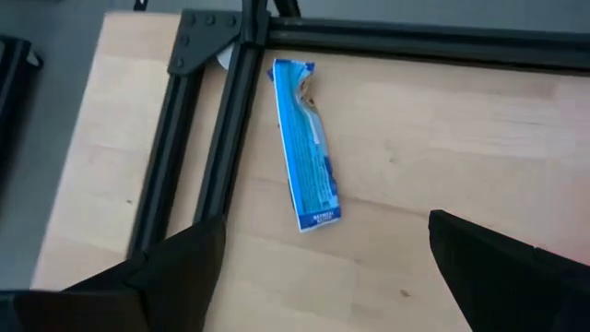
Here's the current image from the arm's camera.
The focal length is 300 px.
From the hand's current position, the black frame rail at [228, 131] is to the left.
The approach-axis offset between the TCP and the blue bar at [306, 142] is 11.7 cm.
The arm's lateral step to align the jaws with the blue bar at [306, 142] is 0.4 cm left.
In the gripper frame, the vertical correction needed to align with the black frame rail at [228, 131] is 0.1 cm up.
